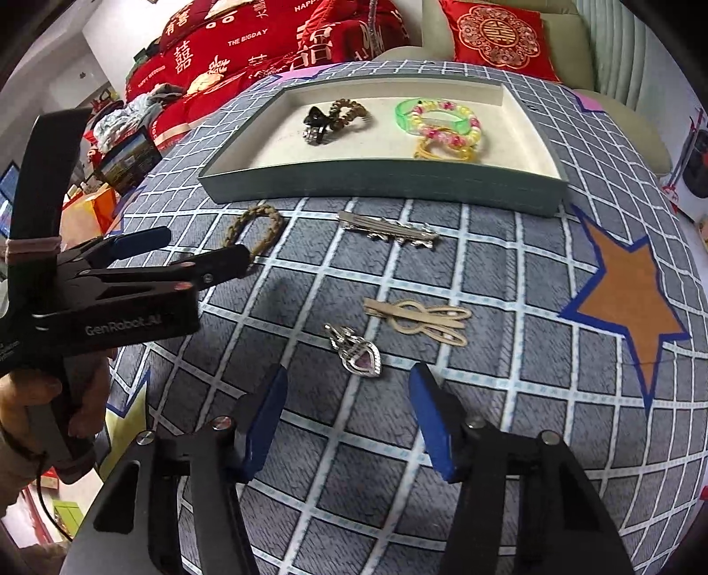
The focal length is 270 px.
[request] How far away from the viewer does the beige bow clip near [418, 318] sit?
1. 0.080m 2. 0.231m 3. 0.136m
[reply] 3
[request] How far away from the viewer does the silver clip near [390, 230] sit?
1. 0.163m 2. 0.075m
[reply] 1
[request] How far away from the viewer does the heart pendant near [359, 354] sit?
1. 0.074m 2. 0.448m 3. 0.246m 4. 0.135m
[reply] 4
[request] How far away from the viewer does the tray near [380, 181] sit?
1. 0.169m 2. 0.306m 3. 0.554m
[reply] 1
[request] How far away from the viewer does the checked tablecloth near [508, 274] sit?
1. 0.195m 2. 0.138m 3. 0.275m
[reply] 2
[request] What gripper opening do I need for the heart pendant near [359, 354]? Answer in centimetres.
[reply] 1.7cm
